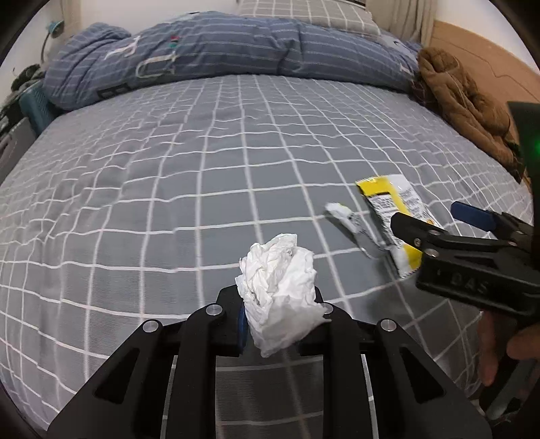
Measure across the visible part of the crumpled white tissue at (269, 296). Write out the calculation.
Actual size: about 3.1 cm
Endpoints: (244, 304), (314, 283)
Size in the image = sqrt((314 - 244)^2 + (304 - 283)^2) = 73 px
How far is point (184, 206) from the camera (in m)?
0.179
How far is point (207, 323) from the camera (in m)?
0.067
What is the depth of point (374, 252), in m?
0.155
